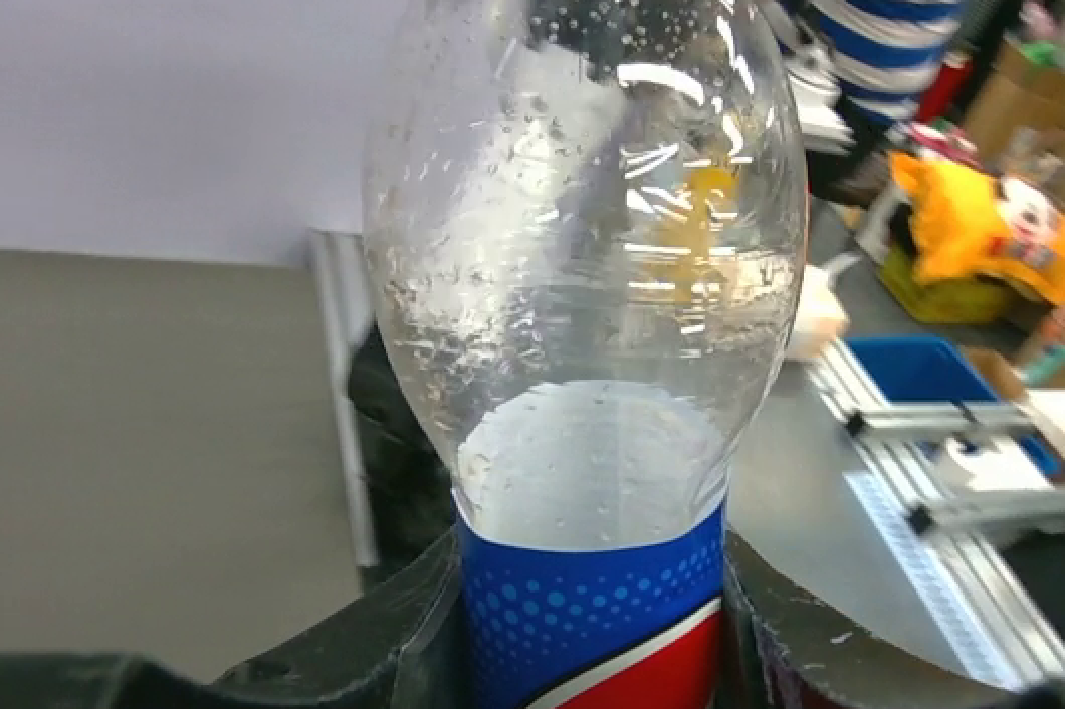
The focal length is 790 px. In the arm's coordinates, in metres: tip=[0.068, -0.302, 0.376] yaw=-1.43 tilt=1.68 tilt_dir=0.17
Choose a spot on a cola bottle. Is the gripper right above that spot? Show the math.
Cola bottle: pixel (585, 179)
Going straight down, the gripper lands at: (594, 524)
Offset right in the image ~ -0.020 m
Offset up in the image ~ -0.011 m, after correcting for the viewing angle (in raw pixels, the point is above the landing spot)
Image right, in the arm's axes = (cos(yaw), sin(yaw)) = (cos(-1.43), sin(-1.43)) = (0.140, -0.990)
Image up, in the arm's axes = (-sin(yaw), cos(yaw)) = (0.990, 0.140)
Move = offset right * image right + offset up * image up = -0.020 * (0.140, -0.990) + (-0.011) * (0.990, 0.140) = (-0.014, 0.018) m
New position = tip + move = (0.068, -0.302) + (-0.014, 0.018) = (0.054, -0.284) m
Length of the move = sqrt((-0.014)**2 + 0.018**2) = 0.023 m
Lined up (within 0.02 m)? 0.023 >= 0.02, so no
